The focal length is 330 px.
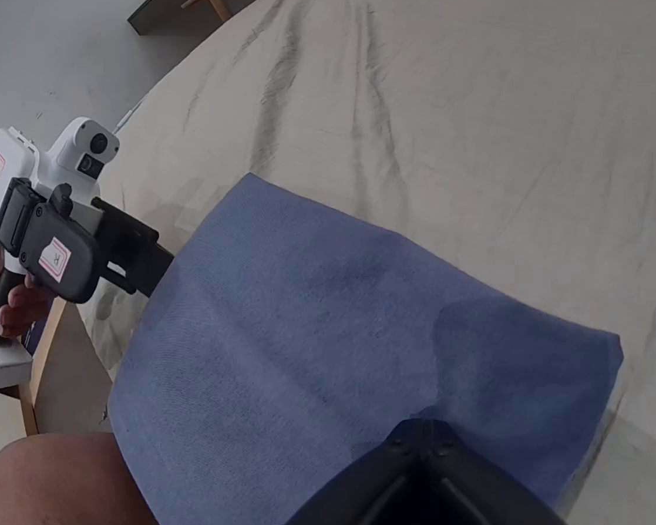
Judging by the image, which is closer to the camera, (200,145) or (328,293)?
(328,293)

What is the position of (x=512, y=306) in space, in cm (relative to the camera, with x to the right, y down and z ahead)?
(7.4, 1.7, 11.9)

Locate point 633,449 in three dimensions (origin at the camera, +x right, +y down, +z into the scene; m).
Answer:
(0.113, 0.074, 0.075)

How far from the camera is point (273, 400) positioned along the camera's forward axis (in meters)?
0.148

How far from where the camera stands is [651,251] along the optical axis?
0.102 metres

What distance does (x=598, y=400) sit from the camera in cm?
8.8

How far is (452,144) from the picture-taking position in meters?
0.184

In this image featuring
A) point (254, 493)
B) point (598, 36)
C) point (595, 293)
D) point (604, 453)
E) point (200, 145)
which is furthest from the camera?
point (200, 145)

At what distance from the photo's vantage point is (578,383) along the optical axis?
0.093 m

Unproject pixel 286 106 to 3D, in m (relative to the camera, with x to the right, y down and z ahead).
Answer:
(-0.044, -0.142, 0.291)

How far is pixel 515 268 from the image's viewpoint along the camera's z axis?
0.134 meters

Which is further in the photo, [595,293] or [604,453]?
[595,293]

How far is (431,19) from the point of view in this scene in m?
0.281

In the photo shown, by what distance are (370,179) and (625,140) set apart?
0.159 m

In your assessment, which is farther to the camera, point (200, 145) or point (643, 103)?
point (200, 145)

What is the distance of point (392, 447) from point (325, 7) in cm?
56.5

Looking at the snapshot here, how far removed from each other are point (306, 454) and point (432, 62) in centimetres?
28.4

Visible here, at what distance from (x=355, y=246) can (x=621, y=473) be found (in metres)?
0.156

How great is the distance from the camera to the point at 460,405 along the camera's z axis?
0.363 ft

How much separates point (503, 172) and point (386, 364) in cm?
11.9

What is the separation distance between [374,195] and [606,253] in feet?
0.425

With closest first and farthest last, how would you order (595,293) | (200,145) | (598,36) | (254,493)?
1. (595,293)
2. (254,493)
3. (598,36)
4. (200,145)

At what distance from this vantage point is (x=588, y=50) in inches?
6.86
